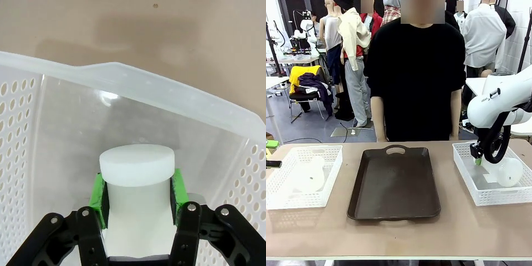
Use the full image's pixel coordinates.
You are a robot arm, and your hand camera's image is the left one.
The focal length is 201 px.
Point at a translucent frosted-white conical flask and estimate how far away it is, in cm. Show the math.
Pixel: (137, 161)
Edges: (109, 201), (169, 200)
Apparent size = sqrt((169 - 109)^2 + (201 - 200)^2) = 60 px
True size: about 4.0 cm
Distance from the camera = focal length * true size / apparent size = 201 * 4.0 / 60 = 13.4 cm
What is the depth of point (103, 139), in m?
0.161
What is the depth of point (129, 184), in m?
0.122
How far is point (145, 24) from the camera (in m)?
0.131
